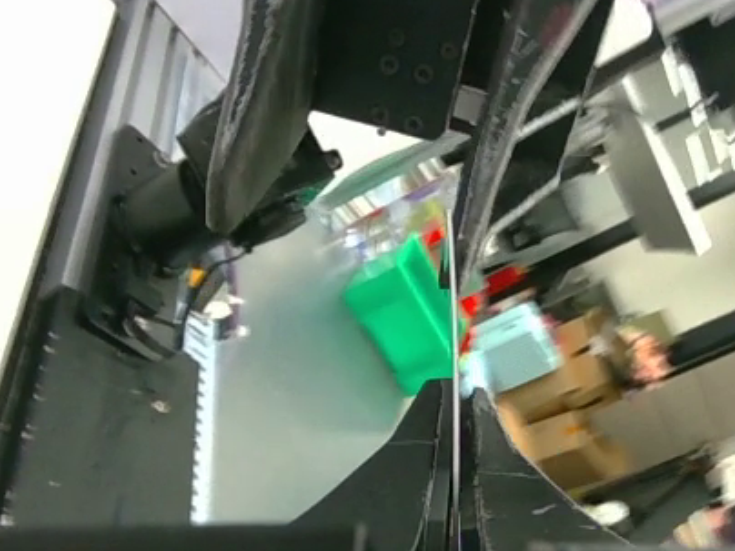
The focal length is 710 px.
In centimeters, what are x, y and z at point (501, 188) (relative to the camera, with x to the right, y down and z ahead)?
(3.7, -2.4, 19.4)

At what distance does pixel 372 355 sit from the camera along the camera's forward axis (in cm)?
82.1

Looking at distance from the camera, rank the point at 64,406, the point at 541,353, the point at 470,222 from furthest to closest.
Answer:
the point at 541,353 > the point at 64,406 > the point at 470,222

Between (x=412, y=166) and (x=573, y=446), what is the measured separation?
340.9 cm

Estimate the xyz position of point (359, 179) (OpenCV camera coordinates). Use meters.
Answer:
(-0.007, -0.112, 0.844)

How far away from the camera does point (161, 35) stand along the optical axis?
712mm

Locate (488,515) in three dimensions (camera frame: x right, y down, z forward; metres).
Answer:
(0.014, 0.027, 0.078)

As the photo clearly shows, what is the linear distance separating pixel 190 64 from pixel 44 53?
8.20 inches

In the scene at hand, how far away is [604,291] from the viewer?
4.79 metres

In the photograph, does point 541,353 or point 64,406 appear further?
point 541,353

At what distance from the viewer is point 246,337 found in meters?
0.60

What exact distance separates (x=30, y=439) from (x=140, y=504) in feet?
0.24

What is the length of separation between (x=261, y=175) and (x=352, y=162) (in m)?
0.67

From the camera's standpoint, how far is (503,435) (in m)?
0.11

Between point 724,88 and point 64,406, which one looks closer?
point 64,406

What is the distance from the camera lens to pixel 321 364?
69.6cm

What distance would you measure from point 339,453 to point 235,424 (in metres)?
0.15

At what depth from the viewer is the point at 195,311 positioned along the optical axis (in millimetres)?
545

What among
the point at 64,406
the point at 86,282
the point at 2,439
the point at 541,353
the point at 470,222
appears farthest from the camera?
the point at 541,353

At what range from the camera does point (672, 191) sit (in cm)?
98.3

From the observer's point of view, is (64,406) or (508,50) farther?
(64,406)

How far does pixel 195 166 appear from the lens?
1.537ft

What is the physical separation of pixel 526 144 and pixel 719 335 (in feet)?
14.33
